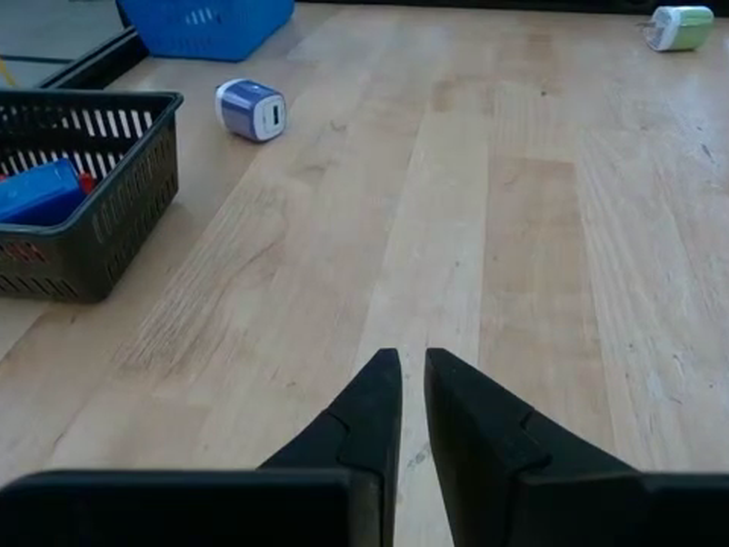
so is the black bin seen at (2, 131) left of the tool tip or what Yes
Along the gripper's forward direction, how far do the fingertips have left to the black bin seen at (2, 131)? About 18.0 centimeters.
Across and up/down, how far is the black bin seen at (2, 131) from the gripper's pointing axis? 20.7 centimeters left / 4.0 centimeters up.
